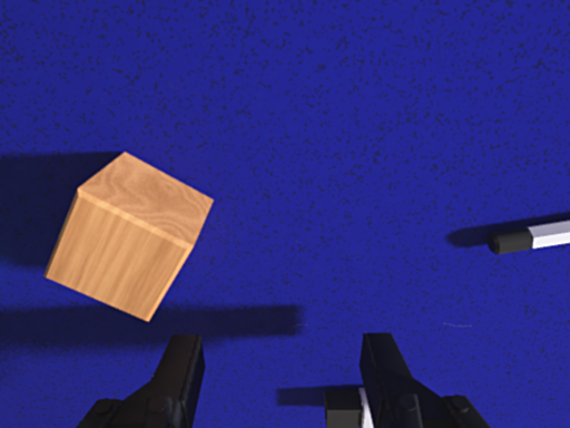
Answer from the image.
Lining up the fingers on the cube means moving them 40mm to the left and 57mm up.
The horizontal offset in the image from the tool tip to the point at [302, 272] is 8mm to the right.
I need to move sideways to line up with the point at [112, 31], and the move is 47mm to the left.
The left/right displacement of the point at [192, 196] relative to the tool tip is 29mm to the left.
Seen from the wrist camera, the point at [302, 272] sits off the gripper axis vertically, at 22mm up.
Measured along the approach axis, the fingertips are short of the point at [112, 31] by 19mm.
